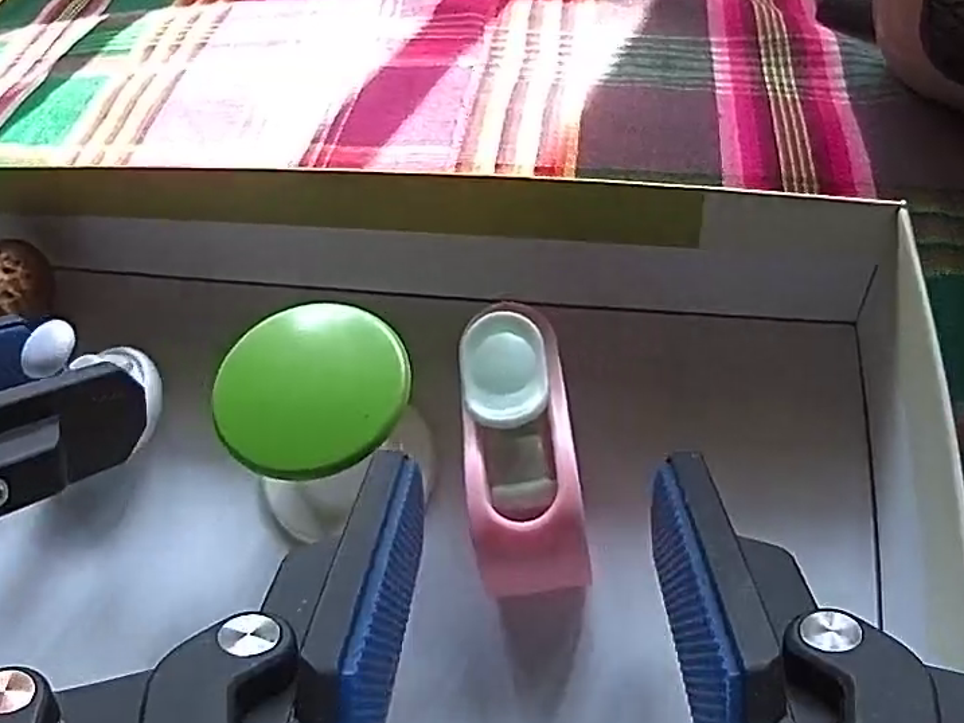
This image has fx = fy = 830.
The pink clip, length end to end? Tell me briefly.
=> Looks like 5.0 cm.
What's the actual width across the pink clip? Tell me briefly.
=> I'd put it at 1.7 cm.
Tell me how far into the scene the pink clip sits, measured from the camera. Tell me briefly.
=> 13.1 cm.
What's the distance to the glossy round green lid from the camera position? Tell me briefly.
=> It's about 12.7 cm away.
